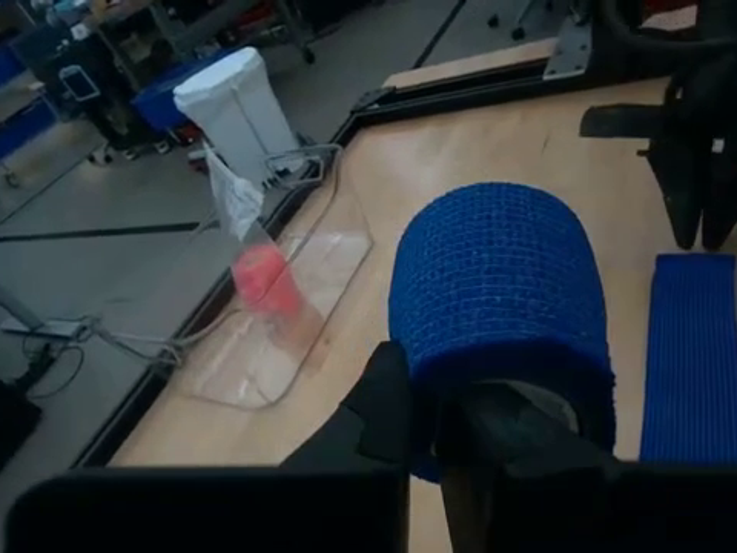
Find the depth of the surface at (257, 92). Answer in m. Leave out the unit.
2.40
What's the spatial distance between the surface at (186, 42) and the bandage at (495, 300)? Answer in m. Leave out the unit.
3.66
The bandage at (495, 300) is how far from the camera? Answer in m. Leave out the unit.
0.09
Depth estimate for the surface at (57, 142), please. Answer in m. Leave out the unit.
4.91
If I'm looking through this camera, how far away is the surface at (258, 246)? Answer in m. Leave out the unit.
0.48
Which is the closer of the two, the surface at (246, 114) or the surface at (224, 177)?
surface at (224, 177)
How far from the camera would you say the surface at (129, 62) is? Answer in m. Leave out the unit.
3.37
